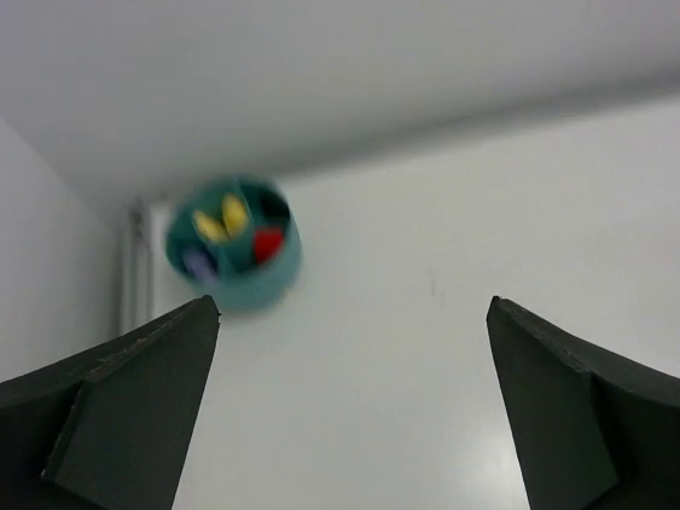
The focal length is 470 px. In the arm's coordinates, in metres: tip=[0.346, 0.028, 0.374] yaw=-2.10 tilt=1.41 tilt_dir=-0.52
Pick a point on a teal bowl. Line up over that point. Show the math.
Teal bowl: at (244, 285)
Going straight down, the gripper lands at: (386, 462)
Offset right in the picture ≈ -0.147 m
Offset up in the picture ≈ 0.171 m
Picture right, in the arm's axes = (cos(yaw), sin(yaw)) = (cos(-2.10), sin(-2.10)) = (-0.505, -0.863)
Picture up, in the arm's axes = (-sin(yaw), cos(yaw)) = (0.863, -0.505)
Move = offset right × picture right + offset up × picture up = -0.147 × (-0.505, -0.863) + 0.171 × (0.863, -0.505) = (0.222, 0.041) m
New position = tip + move = (0.346, 0.028) + (0.222, 0.041) = (0.568, 0.069) m
Distance to move = √(0.222² + 0.041²) = 0.226 m
Lined up before moving (within 0.02 m)? 0.226 ≥ 0.02, so no
